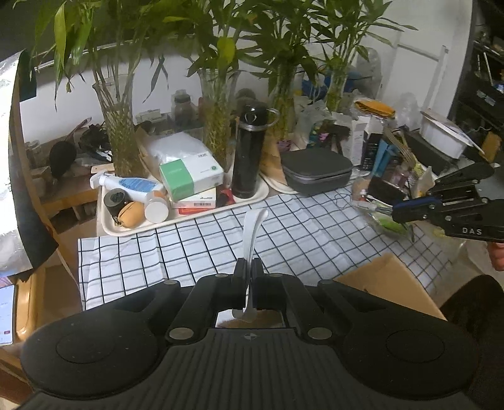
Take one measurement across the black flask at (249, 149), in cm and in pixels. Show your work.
Real size ≈ 5.8 cm
Edges: (236, 147), (261, 152)
Apparent size = √((261 - 236)² + (152 - 147)²) = 25 px
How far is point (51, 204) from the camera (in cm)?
60.8
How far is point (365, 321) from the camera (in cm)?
6.1
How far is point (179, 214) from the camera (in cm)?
52.4
